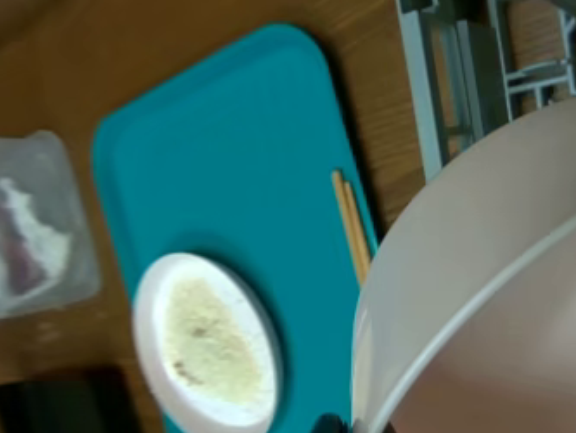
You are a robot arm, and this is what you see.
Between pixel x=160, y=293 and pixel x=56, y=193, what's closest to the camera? pixel x=160, y=293
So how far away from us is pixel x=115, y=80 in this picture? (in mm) 566 millimeters
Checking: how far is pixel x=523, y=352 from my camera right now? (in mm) 144 millimeters
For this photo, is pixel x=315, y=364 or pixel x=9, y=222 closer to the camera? pixel x=315, y=364
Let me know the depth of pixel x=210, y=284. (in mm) 503 millimeters
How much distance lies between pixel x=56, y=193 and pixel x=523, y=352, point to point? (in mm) 613 millimeters
